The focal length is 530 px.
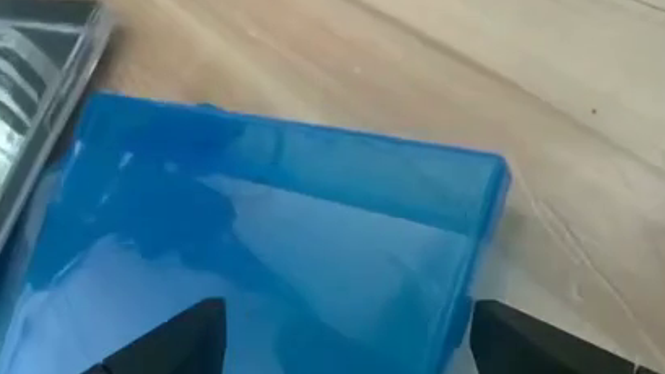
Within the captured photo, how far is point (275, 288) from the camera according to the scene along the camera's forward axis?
0.453 feet

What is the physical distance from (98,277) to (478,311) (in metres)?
0.121

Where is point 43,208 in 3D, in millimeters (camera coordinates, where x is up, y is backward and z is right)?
(-8, -191, -108)

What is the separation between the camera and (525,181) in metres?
0.129

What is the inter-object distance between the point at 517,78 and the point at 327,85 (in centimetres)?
5.4

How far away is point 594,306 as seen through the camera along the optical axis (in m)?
0.115

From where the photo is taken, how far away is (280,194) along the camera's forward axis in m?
0.145

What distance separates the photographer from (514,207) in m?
0.128

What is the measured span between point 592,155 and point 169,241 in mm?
114

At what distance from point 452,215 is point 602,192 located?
3.3 cm

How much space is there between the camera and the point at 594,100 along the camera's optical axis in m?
0.128

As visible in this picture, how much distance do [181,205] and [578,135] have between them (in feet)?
0.355

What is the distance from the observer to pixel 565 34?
0.136 m

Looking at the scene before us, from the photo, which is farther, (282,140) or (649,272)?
(282,140)

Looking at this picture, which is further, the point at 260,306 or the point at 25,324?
the point at 25,324

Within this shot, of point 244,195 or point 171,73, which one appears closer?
point 244,195

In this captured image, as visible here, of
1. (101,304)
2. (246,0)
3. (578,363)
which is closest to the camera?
(578,363)

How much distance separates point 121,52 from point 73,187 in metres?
0.064

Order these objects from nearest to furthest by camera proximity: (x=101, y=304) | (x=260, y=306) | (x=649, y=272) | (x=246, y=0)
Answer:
(x=649, y=272) < (x=260, y=306) < (x=101, y=304) < (x=246, y=0)

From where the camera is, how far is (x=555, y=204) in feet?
0.409

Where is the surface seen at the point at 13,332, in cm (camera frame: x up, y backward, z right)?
(-5.1, -17.7, -11.3)

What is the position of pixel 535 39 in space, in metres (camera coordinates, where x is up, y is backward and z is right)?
(0.036, -0.139, 0.050)

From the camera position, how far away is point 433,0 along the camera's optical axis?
6.10 inches
